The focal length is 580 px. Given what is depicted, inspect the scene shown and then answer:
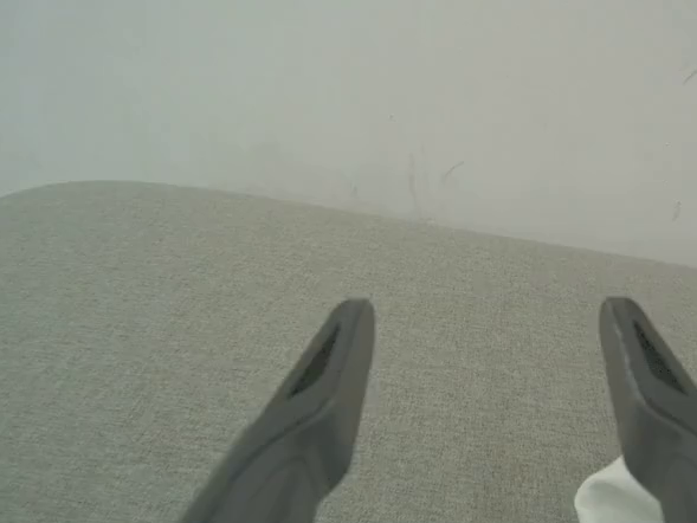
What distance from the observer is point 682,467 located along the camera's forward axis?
6.3 centimetres

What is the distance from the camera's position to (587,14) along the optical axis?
470 mm

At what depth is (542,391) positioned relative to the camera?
0.277 m

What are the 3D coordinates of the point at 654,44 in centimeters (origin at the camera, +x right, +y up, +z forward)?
(26.5, 19.3, 46.2)

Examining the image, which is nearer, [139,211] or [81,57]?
[139,211]

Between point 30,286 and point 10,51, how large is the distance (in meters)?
0.411

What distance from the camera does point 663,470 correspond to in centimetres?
6.9

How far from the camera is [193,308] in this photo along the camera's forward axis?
348 mm

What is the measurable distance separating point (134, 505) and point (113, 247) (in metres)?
0.213

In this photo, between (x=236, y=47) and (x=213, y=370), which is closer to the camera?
(x=213, y=370)

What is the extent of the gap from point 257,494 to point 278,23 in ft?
1.843

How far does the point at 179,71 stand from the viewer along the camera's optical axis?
0.634 meters

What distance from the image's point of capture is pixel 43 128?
718 mm

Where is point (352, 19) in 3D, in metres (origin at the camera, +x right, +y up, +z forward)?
(0.002, 0.224, 0.547)

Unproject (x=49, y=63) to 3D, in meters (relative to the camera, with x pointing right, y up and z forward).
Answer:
(-0.296, 0.202, 0.670)

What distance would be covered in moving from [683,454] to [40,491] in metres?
0.246

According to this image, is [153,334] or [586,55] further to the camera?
[586,55]

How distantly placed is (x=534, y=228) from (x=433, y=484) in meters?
0.418

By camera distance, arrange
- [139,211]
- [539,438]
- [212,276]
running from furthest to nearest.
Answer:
[139,211] > [212,276] > [539,438]

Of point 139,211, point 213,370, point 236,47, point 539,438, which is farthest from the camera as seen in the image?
point 236,47

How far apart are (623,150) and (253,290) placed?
0.373 m

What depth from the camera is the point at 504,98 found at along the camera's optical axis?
538mm

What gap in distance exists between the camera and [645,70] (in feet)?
1.564
